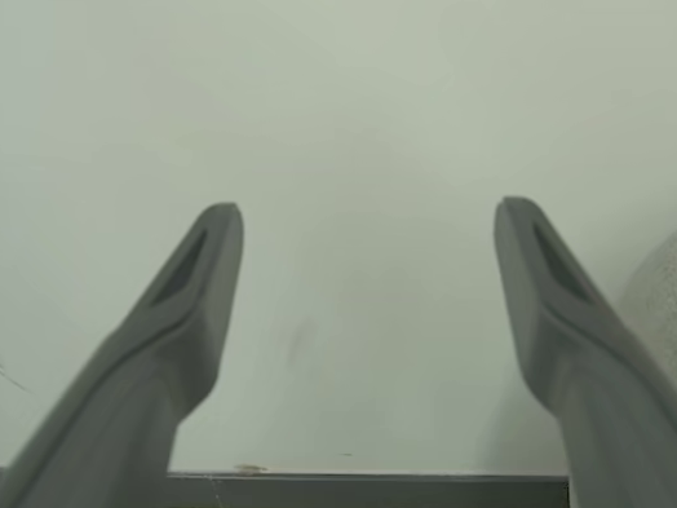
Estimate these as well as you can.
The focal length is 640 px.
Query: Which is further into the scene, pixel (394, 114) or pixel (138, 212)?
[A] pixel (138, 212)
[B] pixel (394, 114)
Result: A
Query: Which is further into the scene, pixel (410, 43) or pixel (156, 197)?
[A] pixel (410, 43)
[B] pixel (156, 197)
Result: B
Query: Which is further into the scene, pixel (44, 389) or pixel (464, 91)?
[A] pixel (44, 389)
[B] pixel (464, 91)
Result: A
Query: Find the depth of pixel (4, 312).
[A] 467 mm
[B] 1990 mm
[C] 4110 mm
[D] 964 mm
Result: A
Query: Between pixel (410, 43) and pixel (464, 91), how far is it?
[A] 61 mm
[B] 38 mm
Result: B
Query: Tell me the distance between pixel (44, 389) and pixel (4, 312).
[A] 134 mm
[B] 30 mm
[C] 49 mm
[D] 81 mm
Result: D
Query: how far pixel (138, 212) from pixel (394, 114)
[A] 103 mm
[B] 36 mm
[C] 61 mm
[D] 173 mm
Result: D
